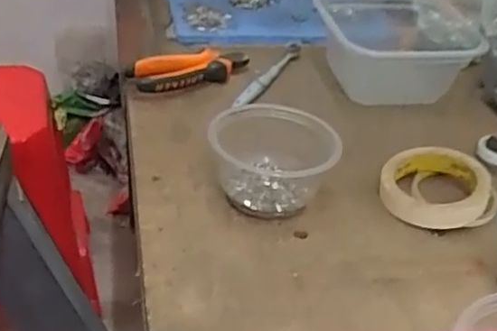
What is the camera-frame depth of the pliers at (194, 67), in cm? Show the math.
Opposite edges: (125, 77), (249, 61)
Actual size parallel to the image plane ≈ 14.5 cm
Size in the image = sqrt((249 - 125)^2 + (77 - 61)^2) = 125 px
Focal length ≈ 640 px
Distance from the camera = focal length * actual size / size in the image = 640 * 14.5 / 125 = 74.2 cm
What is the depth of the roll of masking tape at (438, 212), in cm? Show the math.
Opposite edges: (378, 192), (496, 192)
Actual size parallel to the image plane ≈ 11.2 cm
Size in the image = 496 - 378 = 118 px
Distance from the camera = focal length * actual size / size in the image = 640 * 11.2 / 118 = 60.7 cm
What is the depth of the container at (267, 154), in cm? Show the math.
Opposite edges: (210, 150), (342, 150)
Actual size parallel to the image plane ≈ 12.1 cm
Size in the image = 342 - 210 = 132 px
Distance from the camera = focal length * actual size / size in the image = 640 * 12.1 / 132 = 58.7 cm
